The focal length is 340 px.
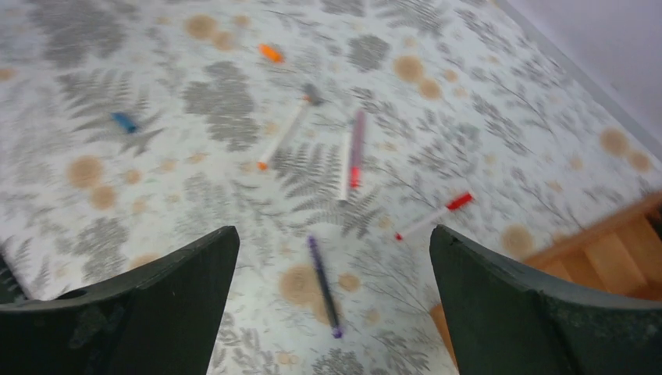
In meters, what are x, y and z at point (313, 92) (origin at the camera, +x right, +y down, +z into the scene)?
(-0.027, -0.127, 0.435)

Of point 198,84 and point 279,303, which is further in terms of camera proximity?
point 198,84

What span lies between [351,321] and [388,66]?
0.326 meters

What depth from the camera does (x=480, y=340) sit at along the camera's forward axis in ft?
0.323

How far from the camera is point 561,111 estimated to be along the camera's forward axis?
44.8cm

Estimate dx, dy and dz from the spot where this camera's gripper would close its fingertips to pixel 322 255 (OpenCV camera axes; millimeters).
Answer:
(-13, 56, 239)

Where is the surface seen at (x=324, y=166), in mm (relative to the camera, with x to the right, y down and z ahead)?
(-12, -30, 414)

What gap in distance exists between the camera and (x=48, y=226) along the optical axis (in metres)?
0.382

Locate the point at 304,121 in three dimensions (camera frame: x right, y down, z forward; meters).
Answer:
(-0.038, -0.088, 0.427)

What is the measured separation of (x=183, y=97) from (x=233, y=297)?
256 millimetres

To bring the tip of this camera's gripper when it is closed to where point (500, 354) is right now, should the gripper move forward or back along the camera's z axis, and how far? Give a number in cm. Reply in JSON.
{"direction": "back", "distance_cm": 6.3}

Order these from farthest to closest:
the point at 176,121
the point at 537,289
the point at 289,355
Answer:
the point at 176,121 → the point at 289,355 → the point at 537,289

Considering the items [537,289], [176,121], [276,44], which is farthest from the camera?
[276,44]

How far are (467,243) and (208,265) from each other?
89mm

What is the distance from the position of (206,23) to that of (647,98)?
59.3cm

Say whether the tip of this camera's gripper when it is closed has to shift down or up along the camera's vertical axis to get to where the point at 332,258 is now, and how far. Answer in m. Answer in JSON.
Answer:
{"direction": "down", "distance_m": 0.059}

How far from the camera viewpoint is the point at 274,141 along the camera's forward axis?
16.24 inches

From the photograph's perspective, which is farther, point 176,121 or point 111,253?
point 176,121

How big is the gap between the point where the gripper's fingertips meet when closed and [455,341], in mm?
64

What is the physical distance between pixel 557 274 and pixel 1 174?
65.0 centimetres

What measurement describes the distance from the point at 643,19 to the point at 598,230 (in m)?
0.250

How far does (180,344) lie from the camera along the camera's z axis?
0.096 meters

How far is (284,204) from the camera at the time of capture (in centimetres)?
40.1

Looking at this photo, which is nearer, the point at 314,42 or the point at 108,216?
the point at 108,216

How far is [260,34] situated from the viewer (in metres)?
0.455

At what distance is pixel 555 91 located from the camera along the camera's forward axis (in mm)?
455

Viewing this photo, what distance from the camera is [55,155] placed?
0.403 meters
